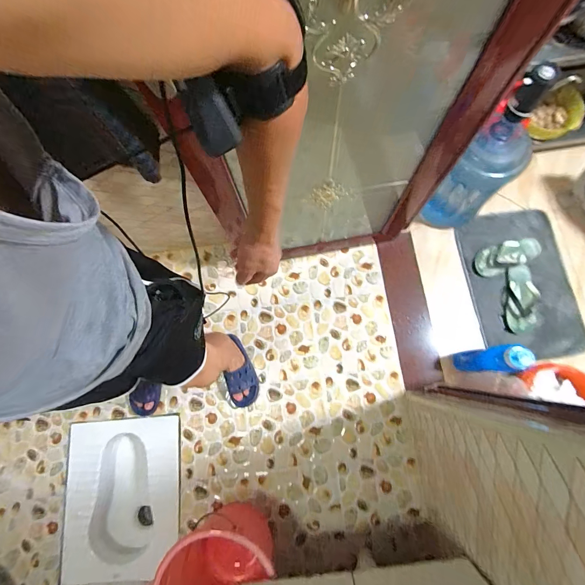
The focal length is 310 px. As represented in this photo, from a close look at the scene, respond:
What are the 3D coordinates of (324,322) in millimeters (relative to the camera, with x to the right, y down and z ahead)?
(126, 121, 1255)

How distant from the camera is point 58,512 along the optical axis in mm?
1111

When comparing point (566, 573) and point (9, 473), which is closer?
point (566, 573)

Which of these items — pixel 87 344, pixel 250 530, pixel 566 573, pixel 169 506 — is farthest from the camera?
pixel 169 506

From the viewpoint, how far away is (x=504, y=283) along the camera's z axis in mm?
1229

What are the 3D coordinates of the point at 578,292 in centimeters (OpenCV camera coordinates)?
(114.2, 0.1, 125.6)

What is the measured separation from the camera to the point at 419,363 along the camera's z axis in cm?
119.7

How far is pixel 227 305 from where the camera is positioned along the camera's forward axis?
1.269 m

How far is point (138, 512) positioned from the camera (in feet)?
4.149

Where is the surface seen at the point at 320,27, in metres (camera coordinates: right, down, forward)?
(0.038, -0.368, 0.436)

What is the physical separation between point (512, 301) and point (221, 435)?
3.970 ft

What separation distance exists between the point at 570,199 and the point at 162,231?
5.511 ft

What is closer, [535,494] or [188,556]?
[535,494]

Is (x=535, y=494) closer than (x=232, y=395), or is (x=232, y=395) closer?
(x=535, y=494)

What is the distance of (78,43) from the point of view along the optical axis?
123 millimetres

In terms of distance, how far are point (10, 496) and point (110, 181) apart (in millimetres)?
1201

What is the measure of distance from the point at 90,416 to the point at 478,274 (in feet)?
5.259

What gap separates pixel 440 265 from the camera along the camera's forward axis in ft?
4.049

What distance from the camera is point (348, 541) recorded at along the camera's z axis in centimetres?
108.1

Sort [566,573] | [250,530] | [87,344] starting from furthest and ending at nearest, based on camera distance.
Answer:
[250,530]
[566,573]
[87,344]

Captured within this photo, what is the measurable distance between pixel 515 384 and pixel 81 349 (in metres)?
1.026

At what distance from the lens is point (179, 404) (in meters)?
1.192

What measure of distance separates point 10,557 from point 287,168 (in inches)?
62.96
